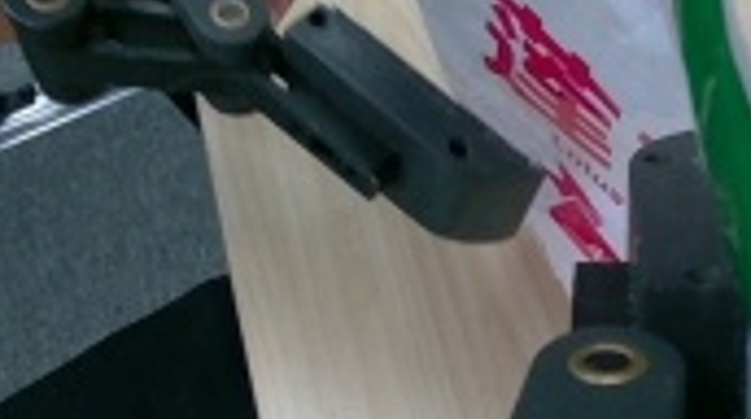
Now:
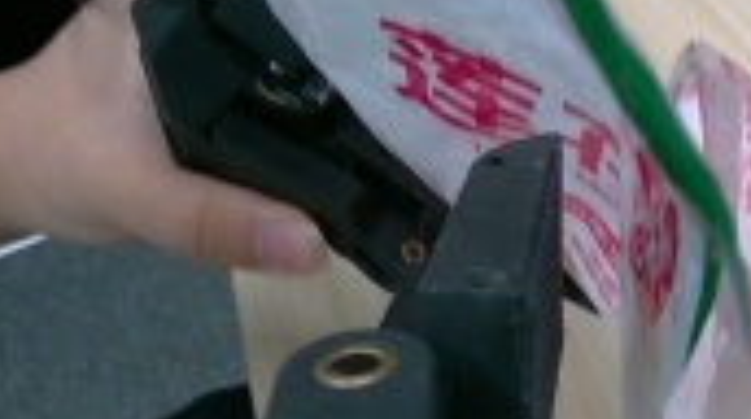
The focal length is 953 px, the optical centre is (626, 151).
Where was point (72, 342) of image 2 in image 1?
[98, 226]
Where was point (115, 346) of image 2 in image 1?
[141, 229]
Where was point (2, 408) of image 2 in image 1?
[35, 291]
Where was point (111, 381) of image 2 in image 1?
[139, 264]
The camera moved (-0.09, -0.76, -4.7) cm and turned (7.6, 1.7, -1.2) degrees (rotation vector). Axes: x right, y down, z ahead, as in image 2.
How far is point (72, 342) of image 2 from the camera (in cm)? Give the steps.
In image 1: (98, 226)
Lens distortion: small
With the camera's turn undone = (98, 226) rotated by (-7.6, -1.7, 1.2) degrees = (47, 346)
Disparity in x = 47 − 72 = -25 px
Pixels from centre = 47 − 626 = -579 px
Depth = (focal length × move right − pixels from centre × move ahead) / disparity = (953 × (-0.09) − (-579) × (-4.7)) / (-25) = (-85.77 − 2721.3) / (-25) = -2807.07 / (-25) = 112.3 cm
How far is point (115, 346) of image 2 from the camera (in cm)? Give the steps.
In image 1: (141, 229)
Lens distortion: small
With the camera's turn undone = (141, 229) rotated by (-7.6, -1.7, 1.2) degrees = (92, 350)
Disparity in x = 92 − 115 = -23 px
Pixels from centre = 92 − 626 = -534 px
Depth = (focal length × move right − pixels from centre × move ahead) / disparity = (953 × (-0.09) − (-534) × (-4.7)) / (-23) = (-85.77 − 2509.8) / (-23) = -2595.57 / (-23) = 112.9 cm
